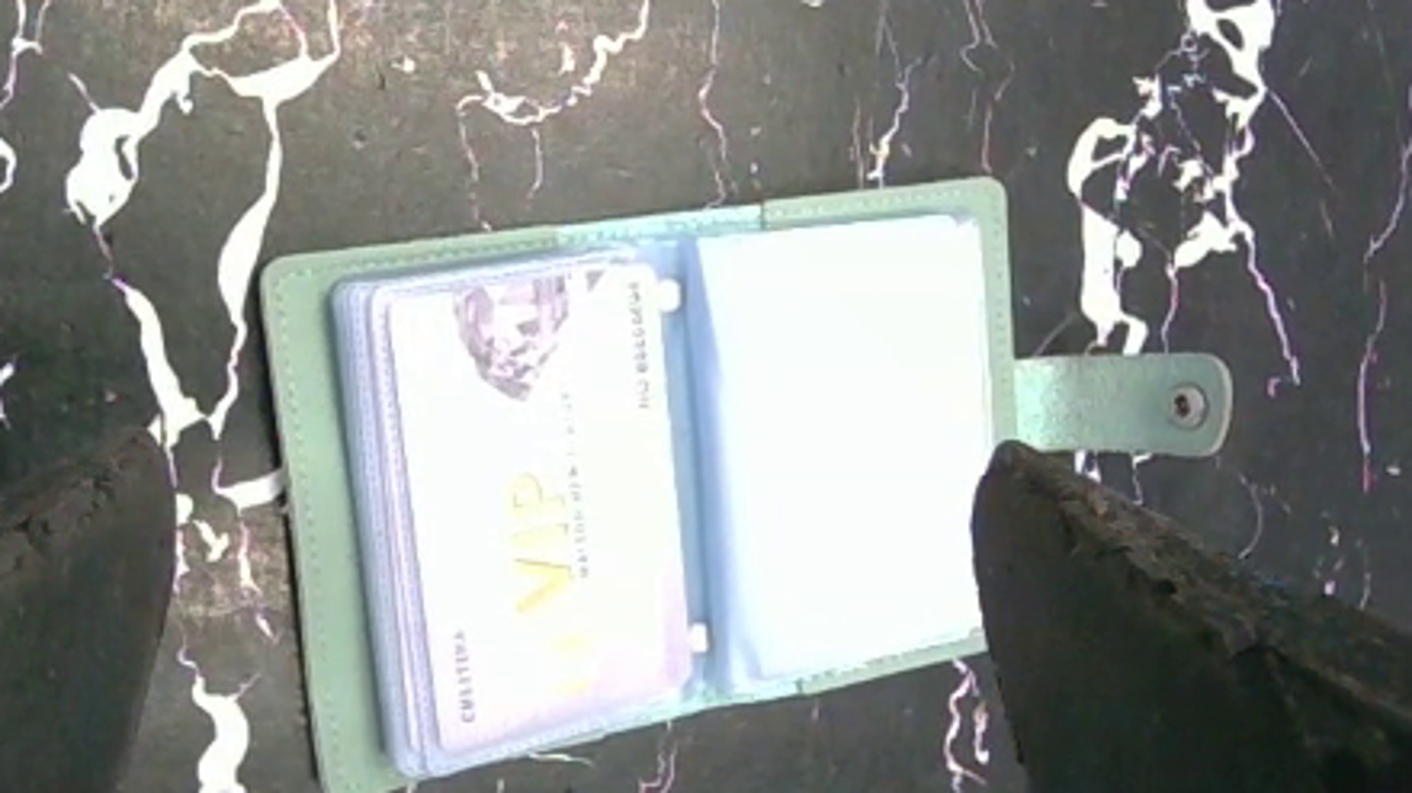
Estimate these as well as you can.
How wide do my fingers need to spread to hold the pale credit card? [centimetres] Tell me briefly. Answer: I'd put it at 5.2 centimeters.
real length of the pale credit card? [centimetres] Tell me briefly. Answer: 8.7 centimeters, roughly.
